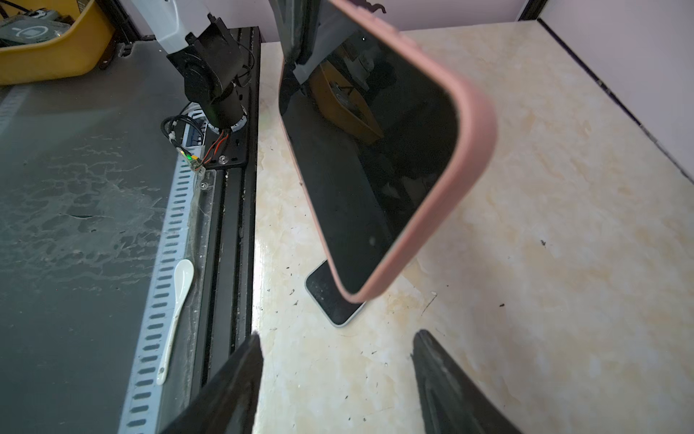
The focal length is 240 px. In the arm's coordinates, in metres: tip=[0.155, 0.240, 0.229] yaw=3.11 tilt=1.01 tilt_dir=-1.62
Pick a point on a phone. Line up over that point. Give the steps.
Phone: pixel (368, 149)
Where the gripper would land: (333, 359)
Offset right in the picture ≈ 0.007 m
Offset up in the picture ≈ 0.049 m
Picture right, in the arm's axes = (cos(yaw), sin(yaw)) = (cos(3.11), sin(3.11)) = (-1.000, 0.032)
Picture up, in the arm's axes = (-sin(yaw), cos(yaw)) = (-0.032, -1.000)
Move = offset right * picture right + offset up * picture up = 0.007 * (-1.000, 0.032) + 0.049 * (-0.032, -1.000) = (-0.009, -0.049) m
New position = tip + move = (0.155, 0.240) + (-0.009, -0.049) = (0.146, 0.191) m
Distance to move = sqrt((-0.009)^2 + (-0.049)^2) = 0.050 m
Already lined up (within 0.02 m)? 0.050 >= 0.02, so no
